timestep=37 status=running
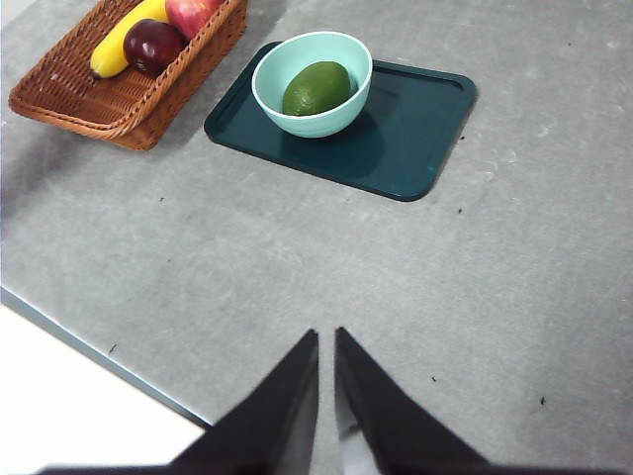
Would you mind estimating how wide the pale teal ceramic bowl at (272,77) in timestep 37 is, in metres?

0.114 meters

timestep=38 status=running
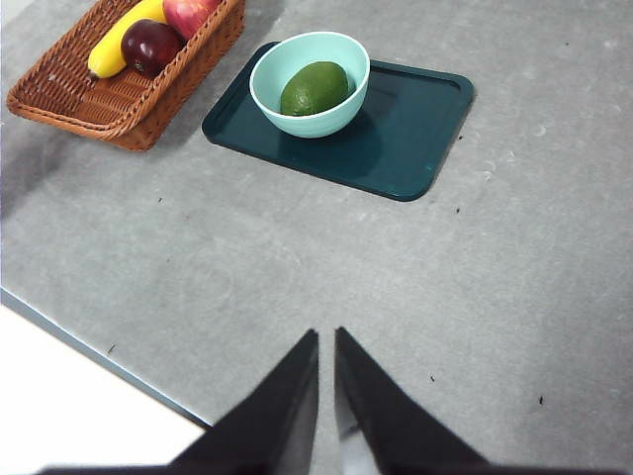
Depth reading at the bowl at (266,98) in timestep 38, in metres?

0.451 meters

